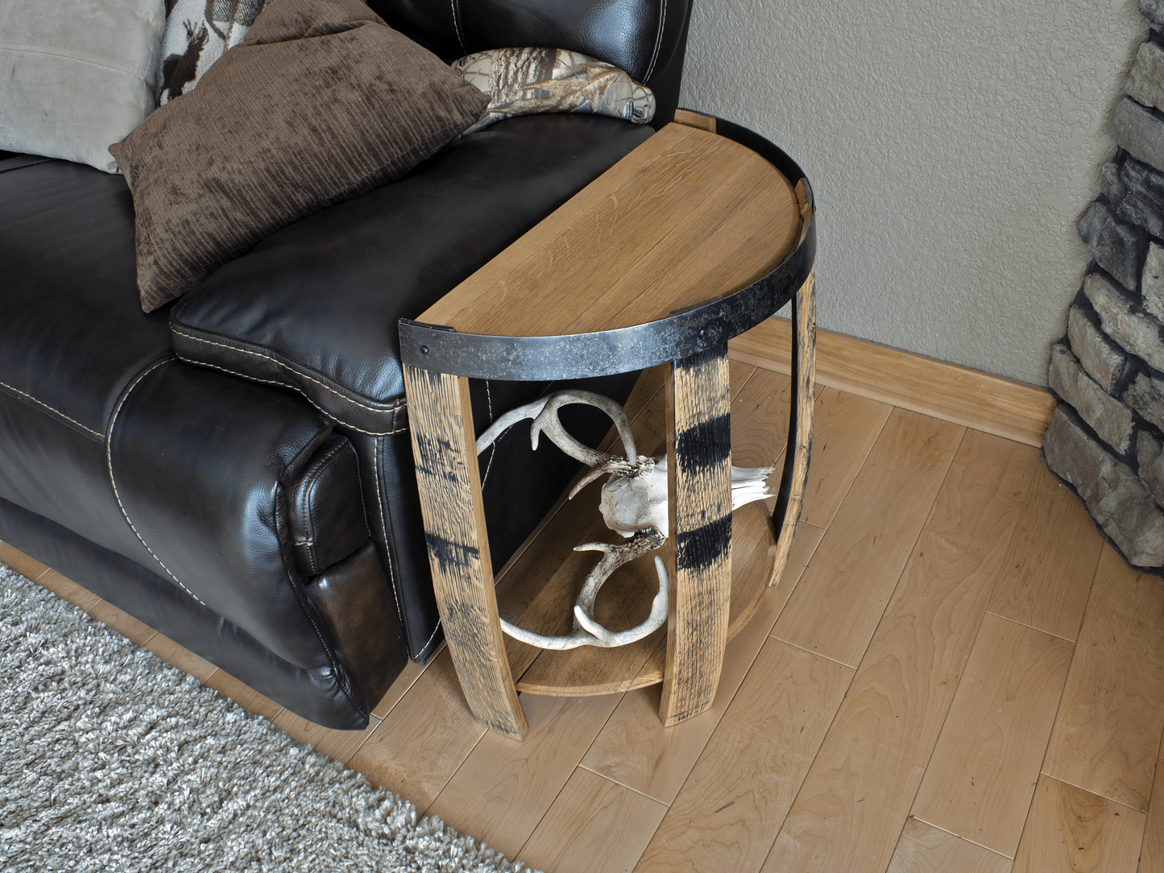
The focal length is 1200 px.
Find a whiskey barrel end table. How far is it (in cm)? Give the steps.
Pixel: (609, 319)
Opposite edges: (520, 734), (702, 114)
Size in pixels = √((702 - 520)² + (734 - 114)²) = 646 px
Actual size ≈ 76.2 cm
Depth = focal length · actual size / size in pixels = 1200 · 76.2 / 646 = 141.5 cm
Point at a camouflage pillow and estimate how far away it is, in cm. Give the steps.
Pixel: (553, 84)
Opposite edges: (453, 68), (653, 98)
Size in pixels = √((653 - 453)² + (98 - 68)²) = 202 px
Actual size ≈ 29.0 cm
Depth = focal length · actual size / size in pixels = 1200 · 29.0 / 202 = 172.3 cm
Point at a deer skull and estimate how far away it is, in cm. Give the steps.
Pixel: (616, 509)
Opposite edges: (593, 392), (632, 642)
Size in pixels = √((632 - 593)² + (642 - 392)²) = 253 px
Actual size ≈ 33.9 cm
Depth = focal length · actual size / size in pixels = 1200 · 33.9 / 253 = 160.8 cm
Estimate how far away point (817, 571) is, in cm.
185.1
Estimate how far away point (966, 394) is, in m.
2.083
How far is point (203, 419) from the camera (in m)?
1.409
